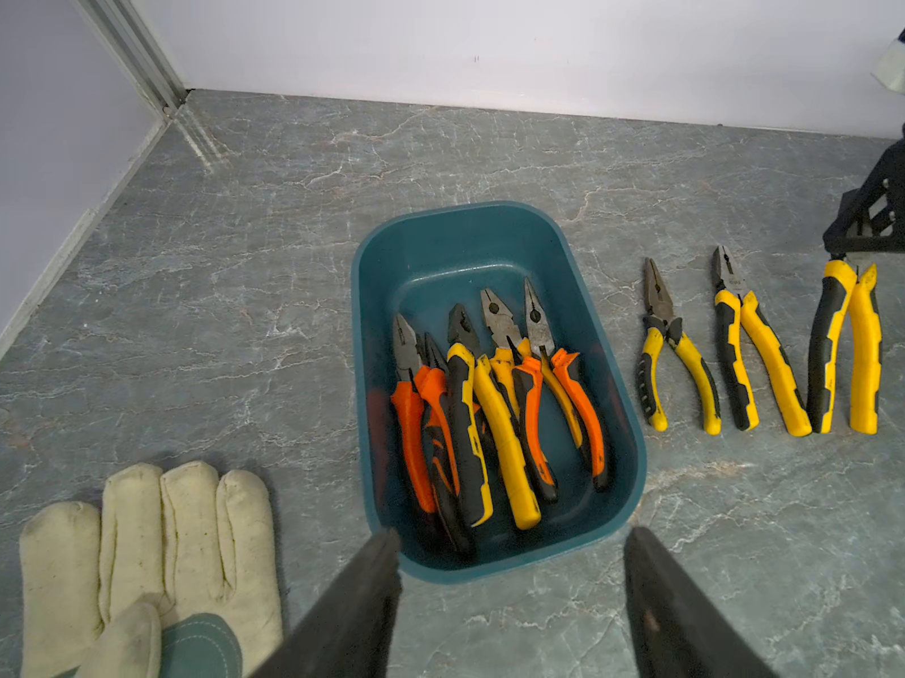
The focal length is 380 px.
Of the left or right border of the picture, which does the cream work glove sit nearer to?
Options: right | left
left
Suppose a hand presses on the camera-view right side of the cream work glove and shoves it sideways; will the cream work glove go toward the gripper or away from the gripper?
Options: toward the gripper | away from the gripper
away from the gripper
